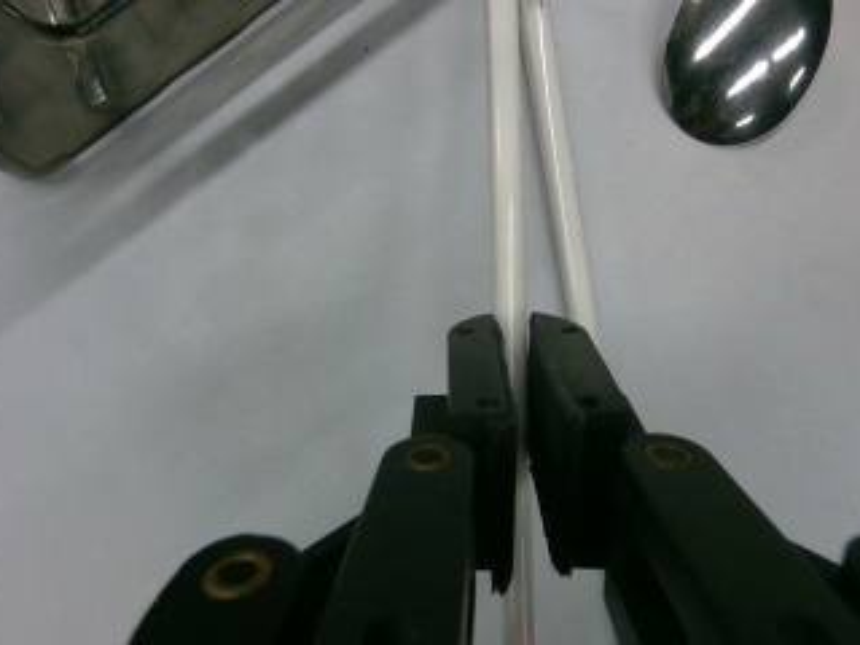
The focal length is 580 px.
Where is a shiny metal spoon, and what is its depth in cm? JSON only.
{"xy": [743, 44], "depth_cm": 15.0}
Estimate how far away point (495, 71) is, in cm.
14.8
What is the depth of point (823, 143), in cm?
15.0
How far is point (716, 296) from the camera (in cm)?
14.7
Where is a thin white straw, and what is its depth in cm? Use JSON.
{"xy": [538, 44], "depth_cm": 15.0}
